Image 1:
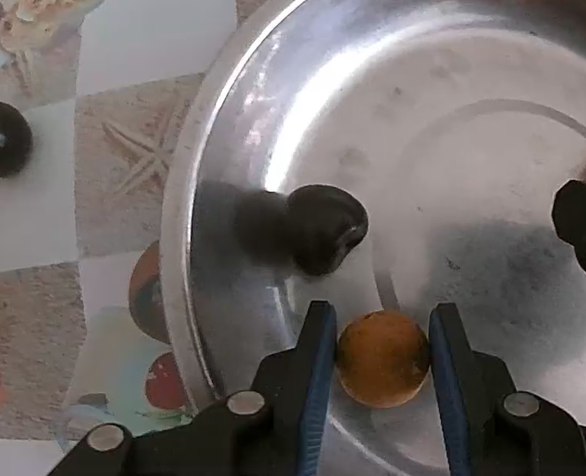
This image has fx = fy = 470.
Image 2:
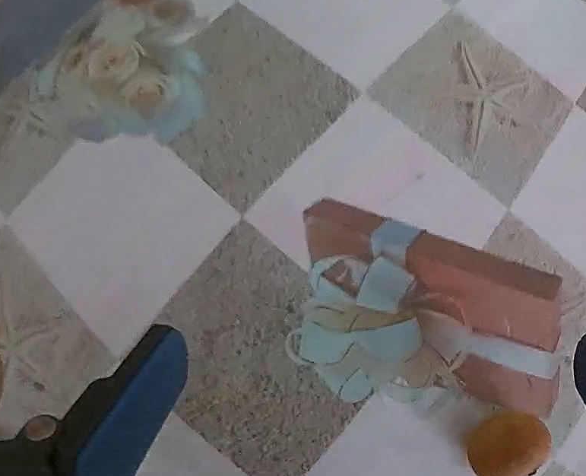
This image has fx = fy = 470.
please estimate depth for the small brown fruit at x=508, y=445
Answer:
115 millimeters
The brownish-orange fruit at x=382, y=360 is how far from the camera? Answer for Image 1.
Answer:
113 millimeters
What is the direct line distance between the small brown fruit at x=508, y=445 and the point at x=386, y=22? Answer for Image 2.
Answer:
159 millimeters
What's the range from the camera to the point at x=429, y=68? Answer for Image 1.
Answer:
160 millimeters
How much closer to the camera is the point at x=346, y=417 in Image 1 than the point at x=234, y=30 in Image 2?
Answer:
27 millimeters
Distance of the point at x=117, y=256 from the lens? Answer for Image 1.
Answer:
153 millimeters
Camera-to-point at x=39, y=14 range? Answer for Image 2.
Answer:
156 millimeters
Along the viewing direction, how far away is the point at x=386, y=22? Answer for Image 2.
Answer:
169 millimeters
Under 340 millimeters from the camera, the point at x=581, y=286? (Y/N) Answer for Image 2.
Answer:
Y
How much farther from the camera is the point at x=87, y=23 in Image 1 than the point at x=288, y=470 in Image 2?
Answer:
34 millimeters
